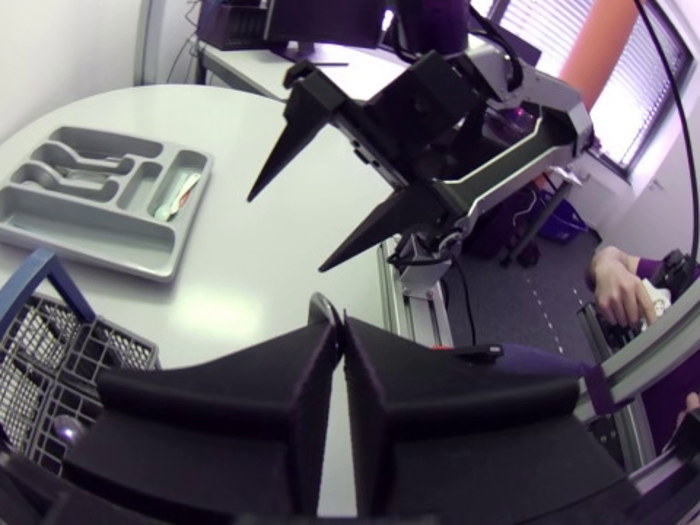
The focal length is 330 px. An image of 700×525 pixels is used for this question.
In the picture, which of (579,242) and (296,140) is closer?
(296,140)

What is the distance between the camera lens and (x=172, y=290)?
1.250 feet

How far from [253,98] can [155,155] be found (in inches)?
16.64

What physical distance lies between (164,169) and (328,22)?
3.501ft

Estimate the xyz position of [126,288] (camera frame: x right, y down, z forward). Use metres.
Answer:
(-0.286, 0.038, 0.354)

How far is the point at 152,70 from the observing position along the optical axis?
705 mm

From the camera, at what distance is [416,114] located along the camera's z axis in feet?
0.64

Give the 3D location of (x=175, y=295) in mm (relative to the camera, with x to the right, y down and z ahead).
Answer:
(-221, 45, 378)

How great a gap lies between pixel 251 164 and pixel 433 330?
1.486ft

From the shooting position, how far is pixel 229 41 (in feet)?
3.37

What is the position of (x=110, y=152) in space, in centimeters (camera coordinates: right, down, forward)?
(-45.0, -19.9, 47.5)

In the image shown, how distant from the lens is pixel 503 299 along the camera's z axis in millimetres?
1777

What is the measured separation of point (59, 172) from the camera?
0.40 m

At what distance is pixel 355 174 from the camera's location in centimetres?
70.4

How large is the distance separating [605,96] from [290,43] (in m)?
3.09

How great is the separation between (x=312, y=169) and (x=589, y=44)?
2347mm

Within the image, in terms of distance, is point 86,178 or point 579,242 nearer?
point 86,178

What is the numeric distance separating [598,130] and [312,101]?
146.98 inches

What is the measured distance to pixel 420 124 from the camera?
20.0cm

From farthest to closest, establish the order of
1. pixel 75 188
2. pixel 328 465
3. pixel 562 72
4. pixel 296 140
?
pixel 562 72
pixel 75 188
pixel 328 465
pixel 296 140

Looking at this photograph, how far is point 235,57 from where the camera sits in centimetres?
103.9

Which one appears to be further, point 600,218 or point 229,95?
point 600,218

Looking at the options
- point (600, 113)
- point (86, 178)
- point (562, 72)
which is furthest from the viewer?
point (600, 113)
